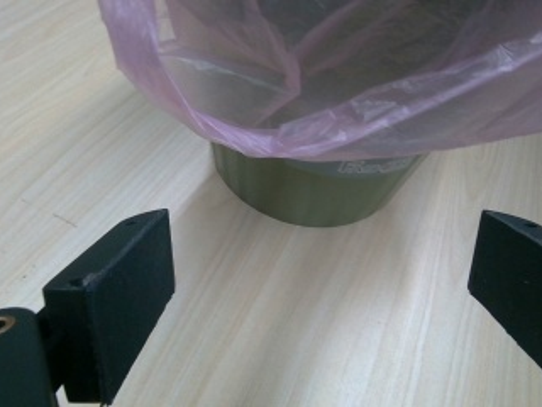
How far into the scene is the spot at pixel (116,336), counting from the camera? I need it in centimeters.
7.1 centimeters
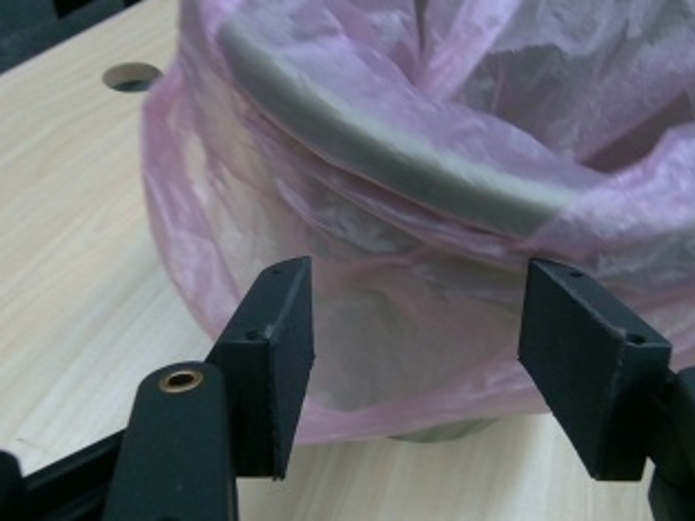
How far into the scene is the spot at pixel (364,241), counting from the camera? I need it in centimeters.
12.8 centimeters
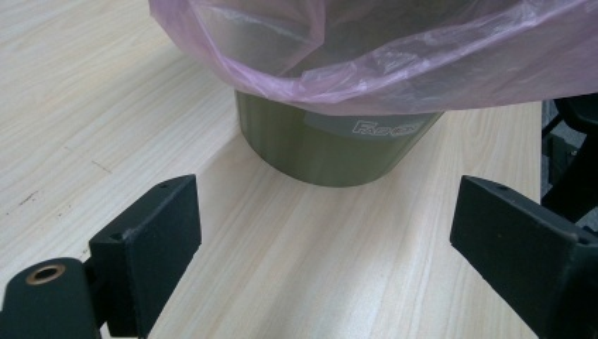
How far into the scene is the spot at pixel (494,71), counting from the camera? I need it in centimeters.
12.2 centimeters
